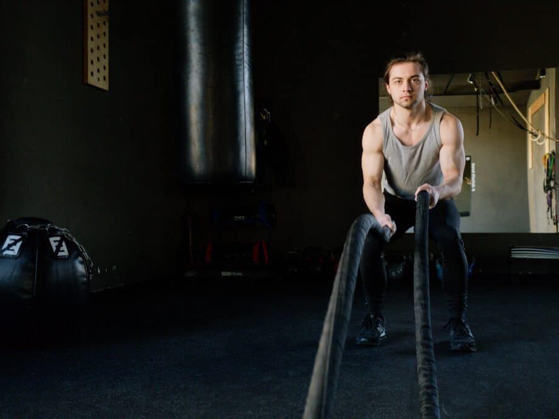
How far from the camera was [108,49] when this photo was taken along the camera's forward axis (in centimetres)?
380

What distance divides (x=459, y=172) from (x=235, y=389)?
1138mm

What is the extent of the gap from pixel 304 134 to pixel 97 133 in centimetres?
191

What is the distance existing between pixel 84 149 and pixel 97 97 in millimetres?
390

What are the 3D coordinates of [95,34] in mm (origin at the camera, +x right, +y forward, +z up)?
(-1203, 3625, 1147)

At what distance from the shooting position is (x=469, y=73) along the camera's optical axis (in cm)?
466

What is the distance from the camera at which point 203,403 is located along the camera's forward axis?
5.27ft

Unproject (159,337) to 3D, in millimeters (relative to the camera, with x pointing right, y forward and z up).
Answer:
(-527, 2442, -565)

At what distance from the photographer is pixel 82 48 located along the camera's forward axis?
11.7 feet

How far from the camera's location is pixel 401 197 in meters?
2.31

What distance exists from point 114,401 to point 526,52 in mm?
4204

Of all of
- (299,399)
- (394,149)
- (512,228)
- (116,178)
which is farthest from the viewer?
(512,228)

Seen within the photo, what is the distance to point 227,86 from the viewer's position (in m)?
3.50

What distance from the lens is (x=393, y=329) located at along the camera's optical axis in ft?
8.50

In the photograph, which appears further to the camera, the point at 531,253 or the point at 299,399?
the point at 531,253

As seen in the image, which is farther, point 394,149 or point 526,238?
point 526,238

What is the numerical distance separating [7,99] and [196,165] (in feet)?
3.72

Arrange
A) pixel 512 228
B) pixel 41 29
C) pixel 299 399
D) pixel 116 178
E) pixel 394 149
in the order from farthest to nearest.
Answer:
1. pixel 512 228
2. pixel 116 178
3. pixel 41 29
4. pixel 394 149
5. pixel 299 399

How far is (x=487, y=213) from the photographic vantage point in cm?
505

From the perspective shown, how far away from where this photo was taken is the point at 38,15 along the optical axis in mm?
3189

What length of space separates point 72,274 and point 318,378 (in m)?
1.71

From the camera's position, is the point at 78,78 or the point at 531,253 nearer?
the point at 78,78

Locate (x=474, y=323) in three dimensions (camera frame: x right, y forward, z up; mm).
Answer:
(957, 2720, -562)
